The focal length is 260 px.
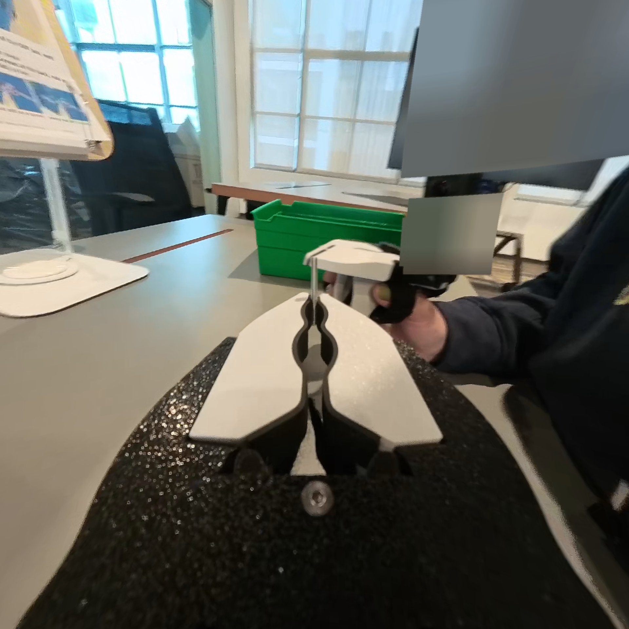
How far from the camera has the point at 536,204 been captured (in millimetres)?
3338

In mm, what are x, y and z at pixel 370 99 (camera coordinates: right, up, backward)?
(727, 2814, -3453)

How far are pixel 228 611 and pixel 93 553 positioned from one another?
2.7 centimetres

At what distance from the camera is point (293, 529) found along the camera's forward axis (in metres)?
0.046

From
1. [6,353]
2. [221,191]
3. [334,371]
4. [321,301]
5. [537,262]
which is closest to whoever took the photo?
[334,371]

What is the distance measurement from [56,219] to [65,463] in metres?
0.412

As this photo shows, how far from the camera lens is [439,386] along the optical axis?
0.078m

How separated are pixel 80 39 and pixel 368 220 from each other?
586.8 cm

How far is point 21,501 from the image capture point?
0.140 m

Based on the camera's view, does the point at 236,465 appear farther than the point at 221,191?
No

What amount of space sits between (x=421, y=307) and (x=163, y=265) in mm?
415

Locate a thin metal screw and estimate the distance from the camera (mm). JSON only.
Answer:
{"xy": [314, 282], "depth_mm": 156}

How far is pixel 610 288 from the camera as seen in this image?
210mm

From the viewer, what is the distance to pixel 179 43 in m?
3.533

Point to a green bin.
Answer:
(326, 238)

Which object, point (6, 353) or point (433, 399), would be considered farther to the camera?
point (6, 353)

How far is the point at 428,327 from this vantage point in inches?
9.83

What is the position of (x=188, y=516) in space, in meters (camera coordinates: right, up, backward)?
(-0.022, -0.036, -0.047)

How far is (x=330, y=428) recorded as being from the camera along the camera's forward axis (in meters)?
0.075

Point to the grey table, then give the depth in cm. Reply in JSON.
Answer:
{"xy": [136, 340], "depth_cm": 26.5}
